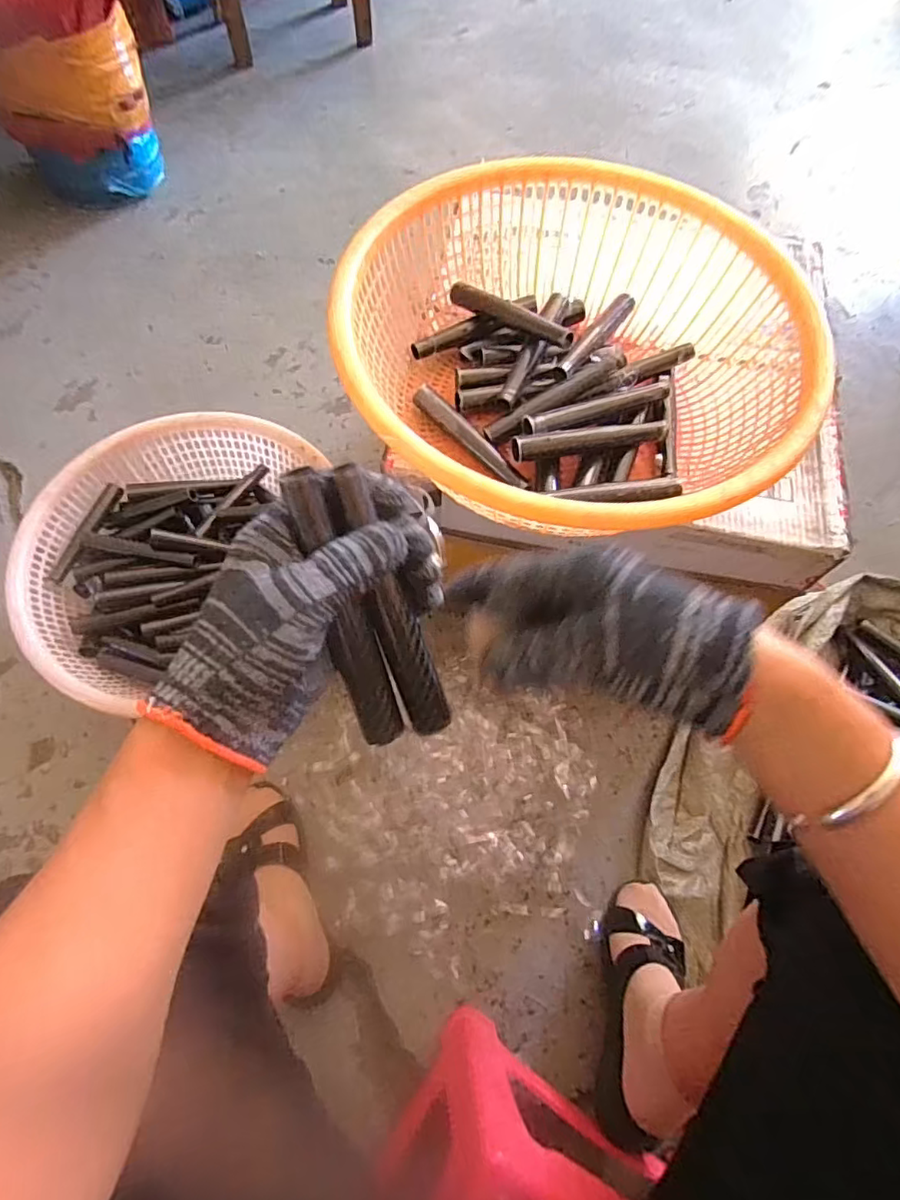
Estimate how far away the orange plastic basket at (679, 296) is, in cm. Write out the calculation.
Endpoints: (328, 341), (834, 341)
True span ≈ 46.9 cm
Span in the image = 834 - 328 = 506 px
Focal length ≈ 580 px
Depth = focal length · true span / span in the image = 580 · 46.9 / 506 = 53.8 cm
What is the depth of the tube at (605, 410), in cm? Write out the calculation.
Endpoints: (523, 433), (669, 390)
True span ≈ 14.5 cm
Span in the image = √((669 - 523)² + (433 - 390)²) = 152 px
Depth = focal length · true span / span in the image = 580 · 14.5 / 152 = 55.3 cm
